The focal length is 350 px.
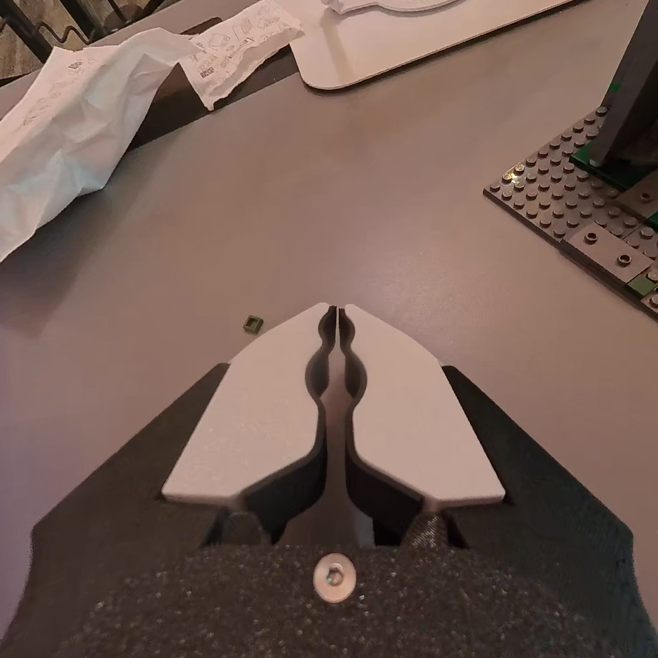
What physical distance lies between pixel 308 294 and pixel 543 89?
0.607ft

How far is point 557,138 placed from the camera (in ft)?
0.611

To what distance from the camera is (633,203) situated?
157 millimetres

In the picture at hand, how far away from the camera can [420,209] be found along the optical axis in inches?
7.55

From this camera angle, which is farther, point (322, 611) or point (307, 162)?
point (307, 162)

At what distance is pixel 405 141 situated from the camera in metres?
0.215

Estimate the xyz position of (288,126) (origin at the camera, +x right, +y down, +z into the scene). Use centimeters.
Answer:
(-2.7, -13.9, 24.7)

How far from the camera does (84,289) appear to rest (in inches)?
8.88

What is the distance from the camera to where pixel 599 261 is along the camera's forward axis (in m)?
0.150

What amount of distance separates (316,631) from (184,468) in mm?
37

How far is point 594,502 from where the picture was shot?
0.062m

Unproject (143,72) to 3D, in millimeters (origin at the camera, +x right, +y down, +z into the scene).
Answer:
(-125, -173, 246)

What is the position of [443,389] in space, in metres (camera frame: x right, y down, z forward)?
(0.029, 0.015, 0.087)

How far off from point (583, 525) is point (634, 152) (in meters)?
0.186

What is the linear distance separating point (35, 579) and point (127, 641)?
21 millimetres

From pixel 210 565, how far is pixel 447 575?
33 mm

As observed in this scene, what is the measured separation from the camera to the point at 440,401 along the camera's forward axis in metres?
0.083

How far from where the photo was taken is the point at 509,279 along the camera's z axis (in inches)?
6.42

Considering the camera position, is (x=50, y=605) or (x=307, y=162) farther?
(x=307, y=162)

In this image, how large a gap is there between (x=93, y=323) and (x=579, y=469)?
0.824 ft
